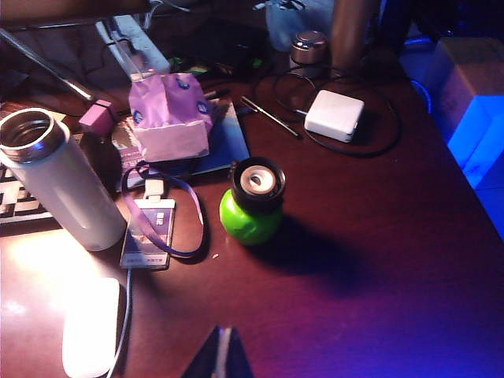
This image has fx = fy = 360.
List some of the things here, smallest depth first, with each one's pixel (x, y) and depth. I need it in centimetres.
1. white thermos bottle: [39, 150], 33.0 cm
2. white power bank: [90, 324], 41.0 cm
3. green bottle: [250, 211], 41.5 cm
4. keyboard: [16, 204], 49.9 cm
5. white power adapter: [332, 115], 58.0 cm
6. blue book: [227, 142], 58.1 cm
7. cardboard box: [464, 79], 62.5 cm
8. silver pen: [250, 103], 63.7 cm

